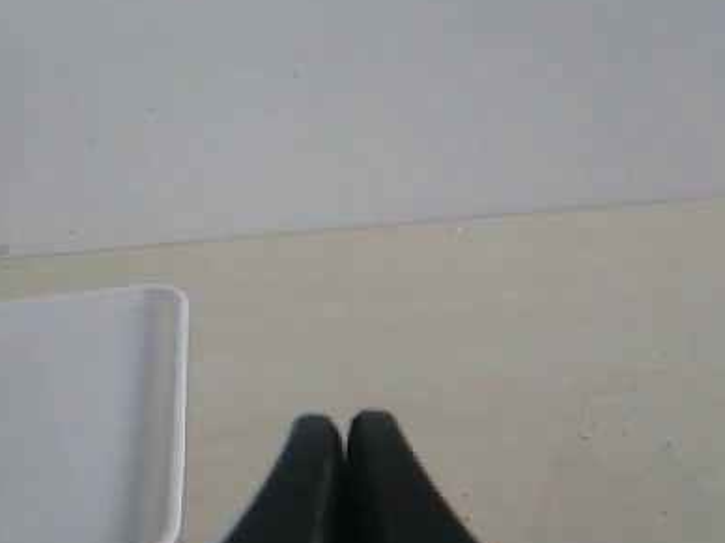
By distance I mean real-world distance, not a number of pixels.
How long would a straight line from the spot at pixel x=365, y=135 to the spot at pixel x=73, y=241 be?
Answer:
23.1 cm
Compute the depth of the spot at pixel x=497, y=403 in camera coordinates.
Answer:
48.8 cm
how far behind the spot at pixel x=649, y=390, depth-wise, is the spot at pixel x=542, y=250?
Answer:
15.0 cm
Can you tell if the spot at pixel x=656, y=489 is closer to the camera than the spot at pixel x=223, y=180?
Answer:
Yes
Report the depth value at the spot at pixel x=73, y=241.
Answer:
68.4 cm
In three-dimensional space, how far apart are the spot at pixel x=649, y=390 and the spot at pixel x=542, y=250?
Answer:
17.1 cm
What's the camera depth reading for the spot at pixel x=365, y=135?
Answer:
66.1 cm
